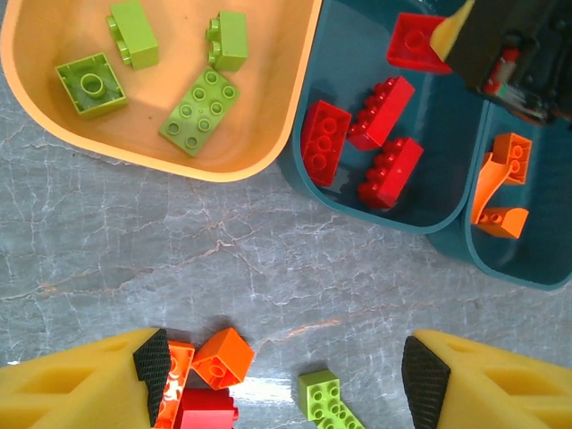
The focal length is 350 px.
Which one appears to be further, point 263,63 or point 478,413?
point 263,63

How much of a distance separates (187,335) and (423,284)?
0.237m

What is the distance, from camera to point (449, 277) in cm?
37.3

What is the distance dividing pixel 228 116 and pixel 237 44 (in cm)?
5.4

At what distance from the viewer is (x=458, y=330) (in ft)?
1.248

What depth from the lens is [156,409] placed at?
0.087 meters

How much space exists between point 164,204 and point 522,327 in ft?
1.413

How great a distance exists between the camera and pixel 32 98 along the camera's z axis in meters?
0.186

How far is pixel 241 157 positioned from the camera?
0.884 feet

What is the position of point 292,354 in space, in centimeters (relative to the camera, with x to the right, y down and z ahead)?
(1.0, 12.4, 31.2)

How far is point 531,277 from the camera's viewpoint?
343 mm

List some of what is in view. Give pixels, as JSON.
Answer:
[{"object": "light orange tray", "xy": [116, 143]}]

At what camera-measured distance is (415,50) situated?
0.801 ft

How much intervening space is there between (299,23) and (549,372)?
0.249 m

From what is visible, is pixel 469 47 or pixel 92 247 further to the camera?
pixel 92 247

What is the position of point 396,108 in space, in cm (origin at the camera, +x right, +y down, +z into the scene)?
(9.9, -9.2, 30.1)

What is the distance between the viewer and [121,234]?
0.260 m

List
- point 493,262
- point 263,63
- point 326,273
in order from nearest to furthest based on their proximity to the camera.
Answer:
point 263,63 → point 326,273 → point 493,262
